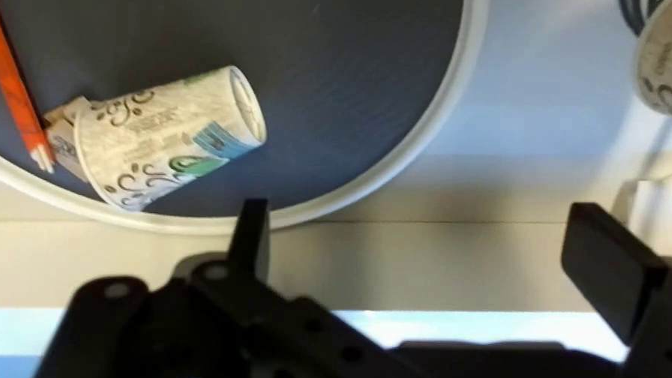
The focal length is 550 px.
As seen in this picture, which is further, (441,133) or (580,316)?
(580,316)

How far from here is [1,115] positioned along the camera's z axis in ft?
1.402

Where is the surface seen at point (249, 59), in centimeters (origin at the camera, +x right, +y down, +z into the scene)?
(-6.4, -9.5, 39.8)

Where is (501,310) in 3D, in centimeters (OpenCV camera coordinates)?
(14.9, 11.0, 51.1)

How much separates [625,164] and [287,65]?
1.053 feet

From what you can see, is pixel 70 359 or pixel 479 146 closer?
pixel 70 359

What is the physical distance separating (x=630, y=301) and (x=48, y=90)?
41.7 centimetres

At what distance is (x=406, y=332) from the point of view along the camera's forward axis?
0.544 m

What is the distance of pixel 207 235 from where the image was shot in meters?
0.529

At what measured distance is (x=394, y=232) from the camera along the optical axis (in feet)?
1.829

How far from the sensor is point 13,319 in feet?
1.668

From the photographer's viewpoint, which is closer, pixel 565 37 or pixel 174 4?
pixel 174 4

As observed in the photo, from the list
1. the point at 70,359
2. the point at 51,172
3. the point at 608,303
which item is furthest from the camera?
the point at 51,172

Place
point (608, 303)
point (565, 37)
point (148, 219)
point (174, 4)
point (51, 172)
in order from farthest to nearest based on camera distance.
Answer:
point (148, 219) > point (51, 172) > point (565, 37) > point (174, 4) > point (608, 303)

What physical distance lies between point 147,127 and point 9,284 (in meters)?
0.266

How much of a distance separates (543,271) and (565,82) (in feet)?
0.623

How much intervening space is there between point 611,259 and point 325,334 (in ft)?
0.276

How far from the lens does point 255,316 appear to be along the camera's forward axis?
0.313 feet

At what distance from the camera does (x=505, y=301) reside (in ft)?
1.693

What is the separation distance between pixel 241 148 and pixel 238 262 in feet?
0.873

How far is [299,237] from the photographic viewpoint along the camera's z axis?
549 mm

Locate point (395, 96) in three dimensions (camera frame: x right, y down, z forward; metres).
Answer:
(0.046, -0.072, 0.424)

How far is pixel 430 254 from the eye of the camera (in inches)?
21.40
